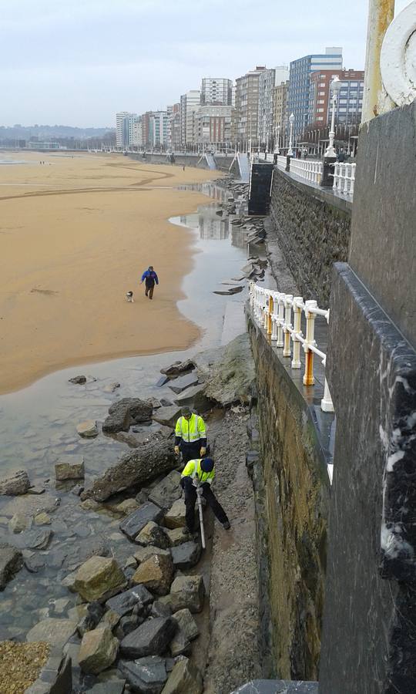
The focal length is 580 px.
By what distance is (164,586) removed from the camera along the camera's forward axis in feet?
21.4

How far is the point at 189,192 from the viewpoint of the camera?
66.1m

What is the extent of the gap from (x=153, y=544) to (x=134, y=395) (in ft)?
17.5

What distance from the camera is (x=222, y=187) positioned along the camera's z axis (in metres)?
76.1

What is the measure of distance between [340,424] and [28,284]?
20.9 meters

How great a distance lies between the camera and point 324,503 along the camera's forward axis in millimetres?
3180

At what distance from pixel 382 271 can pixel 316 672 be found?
2.40 meters

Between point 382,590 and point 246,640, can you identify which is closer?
point 382,590

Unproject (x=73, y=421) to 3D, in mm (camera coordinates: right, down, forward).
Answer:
(-2567, 1420, 11156)

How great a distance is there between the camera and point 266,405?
7617 mm

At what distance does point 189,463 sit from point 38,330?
10.3 metres

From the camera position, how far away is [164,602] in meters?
6.34

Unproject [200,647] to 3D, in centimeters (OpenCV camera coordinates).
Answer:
(-7, 300, 583)

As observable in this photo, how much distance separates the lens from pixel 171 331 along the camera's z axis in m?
16.5

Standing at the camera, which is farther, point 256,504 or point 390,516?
point 256,504

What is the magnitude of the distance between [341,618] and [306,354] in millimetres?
3144

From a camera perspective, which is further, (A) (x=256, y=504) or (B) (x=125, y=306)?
(B) (x=125, y=306)

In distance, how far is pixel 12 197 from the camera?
5162 centimetres

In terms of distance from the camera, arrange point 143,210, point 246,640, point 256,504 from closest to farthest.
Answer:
1. point 246,640
2. point 256,504
3. point 143,210

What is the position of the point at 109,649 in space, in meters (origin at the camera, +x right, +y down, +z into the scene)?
(-0.95, 2.92, 5.63)

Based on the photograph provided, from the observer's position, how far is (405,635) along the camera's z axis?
131 cm

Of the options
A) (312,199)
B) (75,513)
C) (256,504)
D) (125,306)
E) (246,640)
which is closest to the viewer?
(246,640)

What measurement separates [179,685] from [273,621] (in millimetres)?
1047
